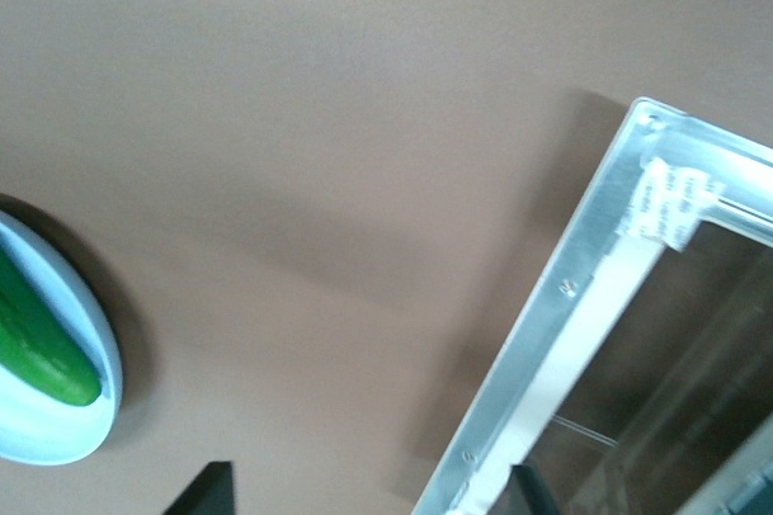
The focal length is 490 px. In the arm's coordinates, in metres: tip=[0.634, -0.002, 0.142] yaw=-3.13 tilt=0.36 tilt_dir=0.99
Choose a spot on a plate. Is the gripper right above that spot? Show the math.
Plate: pixel (43, 431)
Spot straight below the gripper: (446, 288)
Error right in the image ≈ -0.328 m
Error up in the image ≈ -0.142 m
Image right, in the arm's axes = (cos(yaw), sin(yaw)) = (cos(-3.13), sin(-3.13)) = (-1.000, -0.012)
Image up, in the arm's axes = (-sin(yaw), cos(yaw)) = (0.012, -1.000)
Move = error right × image right + error up × image up = -0.328 × (-1.000, -0.012) + (-0.142) × (0.012, -1.000) = (0.326, 0.146) m
New position = tip + move = (0.634, -0.002) + (0.326, 0.146) = (0.960, 0.144) m
Length of the move = √(0.326² + 0.146²) = 0.357 m
Lined up (within 0.02 m)? 0.357 ≥ 0.02, so no
